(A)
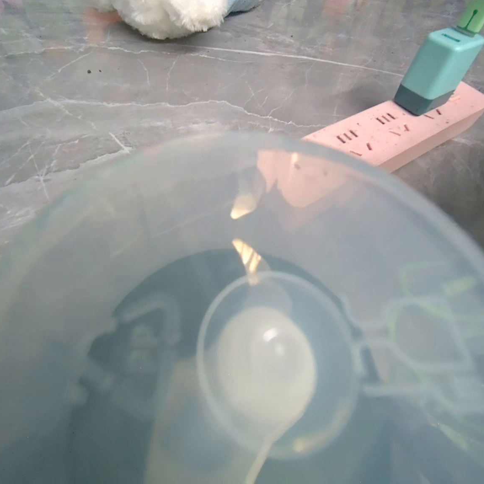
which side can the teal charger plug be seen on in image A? right
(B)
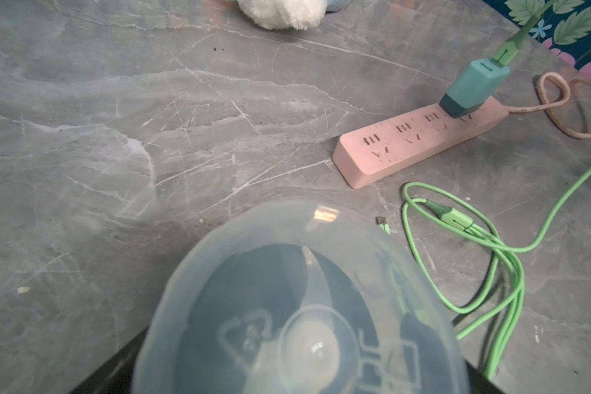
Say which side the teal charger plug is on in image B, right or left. right
